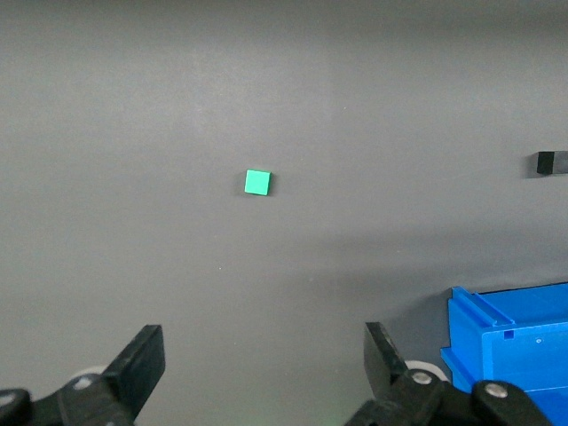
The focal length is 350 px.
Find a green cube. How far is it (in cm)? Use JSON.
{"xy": [257, 182], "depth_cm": 56.1}
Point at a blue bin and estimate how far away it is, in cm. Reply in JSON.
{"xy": [508, 335], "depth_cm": 46.0}
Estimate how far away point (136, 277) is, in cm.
60.6
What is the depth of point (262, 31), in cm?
52.8
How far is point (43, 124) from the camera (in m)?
0.559
